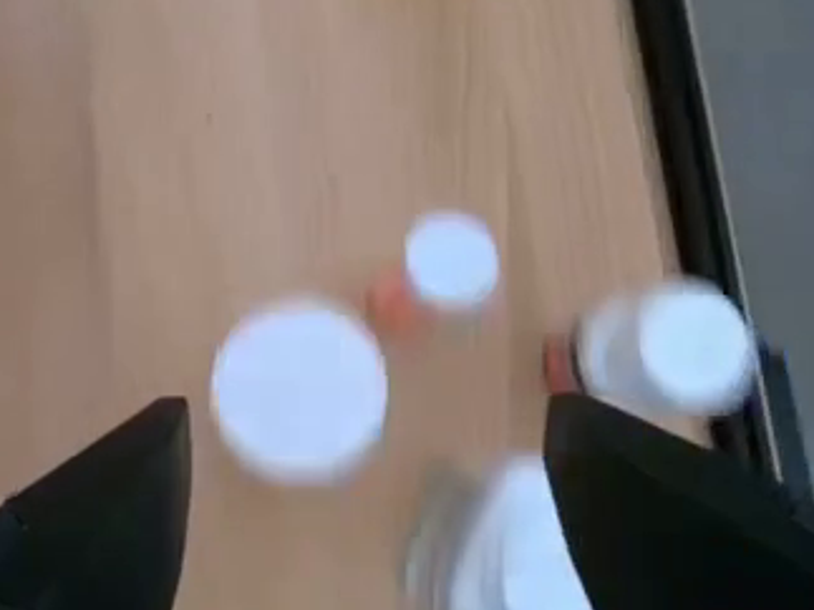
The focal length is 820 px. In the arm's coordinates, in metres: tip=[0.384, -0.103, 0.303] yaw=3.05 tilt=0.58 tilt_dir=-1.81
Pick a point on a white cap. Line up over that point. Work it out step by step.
White cap: pixel (296, 379)
Spot straight below the gripper: (302, 463)
Offset right in the picture ≈ -0.002 m
Offset up in the picture ≈ 0.021 m
Picture right, in the arm's axes = (cos(yaw), sin(yaw)) = (cos(3.05), sin(3.05)) = (-0.996, 0.091)
Picture up, in the arm's axes = (-sin(yaw), cos(yaw)) = (-0.091, -0.996)
Move = offset right * picture right + offset up * picture up = -0.002 * (-0.996, 0.091) + 0.021 * (-0.091, -0.996) = (0.000, -0.021) m
New position = tip + move = (0.384, -0.103) + (0.000, -0.021) = (0.384, -0.124) m
Distance to move = sqrt(0.000^2 + (-0.021)^2) = 0.021 m
Lined up before the move (within 0.02 m)? 0.021 >= 0.02, so no
